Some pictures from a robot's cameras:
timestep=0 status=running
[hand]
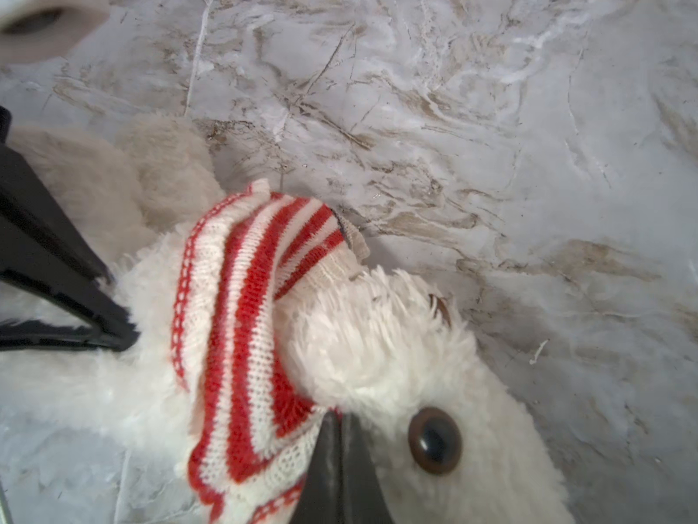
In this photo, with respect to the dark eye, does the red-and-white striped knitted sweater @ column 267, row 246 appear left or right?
left
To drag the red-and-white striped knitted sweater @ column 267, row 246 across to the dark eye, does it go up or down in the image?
down
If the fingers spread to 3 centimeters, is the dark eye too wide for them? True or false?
False
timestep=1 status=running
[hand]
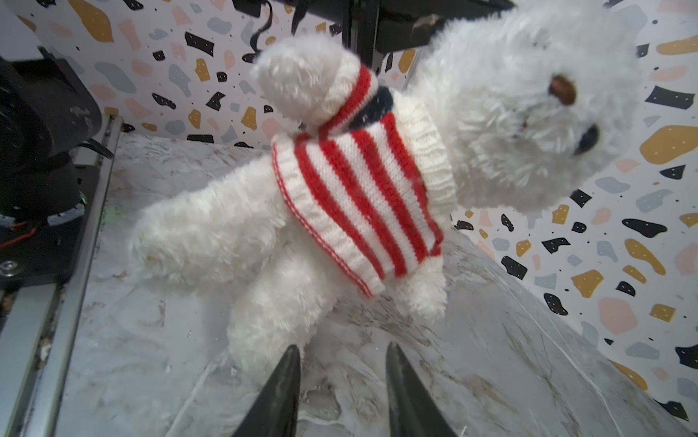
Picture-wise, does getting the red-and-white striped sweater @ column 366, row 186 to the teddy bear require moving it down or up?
up
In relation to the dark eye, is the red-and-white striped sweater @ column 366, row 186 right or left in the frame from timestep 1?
left
